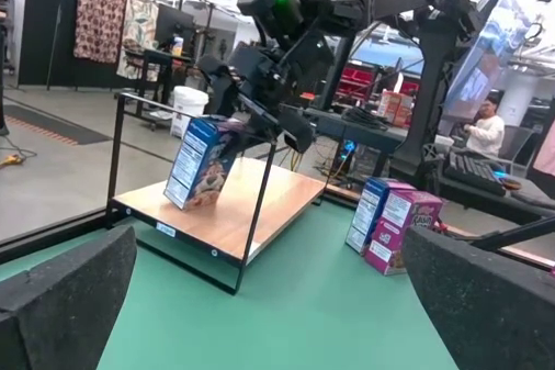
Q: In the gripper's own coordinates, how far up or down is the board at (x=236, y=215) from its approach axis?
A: Down by 15.4 cm
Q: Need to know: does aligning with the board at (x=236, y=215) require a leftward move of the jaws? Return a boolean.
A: True
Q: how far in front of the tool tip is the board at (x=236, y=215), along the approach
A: About 33.7 cm
